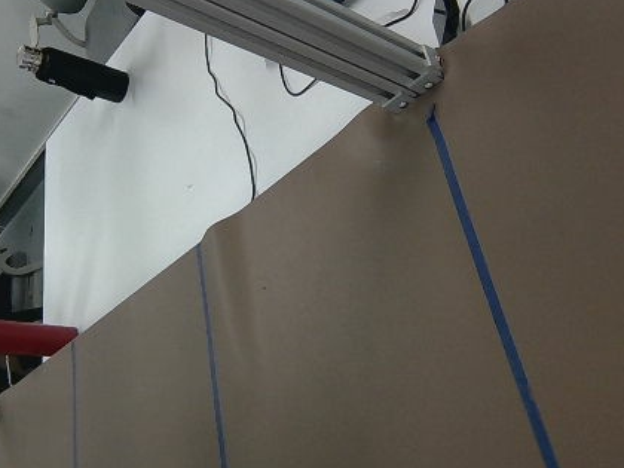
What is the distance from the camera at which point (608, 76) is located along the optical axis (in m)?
0.53

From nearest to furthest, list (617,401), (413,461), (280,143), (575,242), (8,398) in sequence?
(617,401)
(575,242)
(413,461)
(280,143)
(8,398)

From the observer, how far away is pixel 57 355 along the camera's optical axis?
1.22m

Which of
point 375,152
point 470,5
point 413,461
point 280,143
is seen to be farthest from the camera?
point 280,143

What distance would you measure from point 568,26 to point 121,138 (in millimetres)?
1042

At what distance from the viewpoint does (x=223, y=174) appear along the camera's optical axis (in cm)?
109.3

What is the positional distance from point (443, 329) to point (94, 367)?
686 millimetres

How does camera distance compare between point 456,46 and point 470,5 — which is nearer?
point 456,46

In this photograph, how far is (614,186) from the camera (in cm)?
51.5

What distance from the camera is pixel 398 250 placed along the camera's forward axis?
65.6 cm

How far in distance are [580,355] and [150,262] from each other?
85.6 cm

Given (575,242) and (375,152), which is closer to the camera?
(575,242)

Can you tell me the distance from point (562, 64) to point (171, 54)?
909 mm

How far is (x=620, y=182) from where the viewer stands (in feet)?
1.68

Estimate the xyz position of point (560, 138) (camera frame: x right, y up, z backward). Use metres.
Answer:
(0.194, 0.075, -0.551)

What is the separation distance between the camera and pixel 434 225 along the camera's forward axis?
630mm

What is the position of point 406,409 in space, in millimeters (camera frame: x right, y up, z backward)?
(82, -153, -622)

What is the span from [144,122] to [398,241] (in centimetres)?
83.3

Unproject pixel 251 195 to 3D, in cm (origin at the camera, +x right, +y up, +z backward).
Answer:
(-9.1, 5.8, -102.8)

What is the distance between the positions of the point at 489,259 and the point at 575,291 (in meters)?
0.08

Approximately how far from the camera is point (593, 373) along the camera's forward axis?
0.51m

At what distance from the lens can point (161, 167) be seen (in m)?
1.26

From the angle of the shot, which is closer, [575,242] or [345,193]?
[575,242]
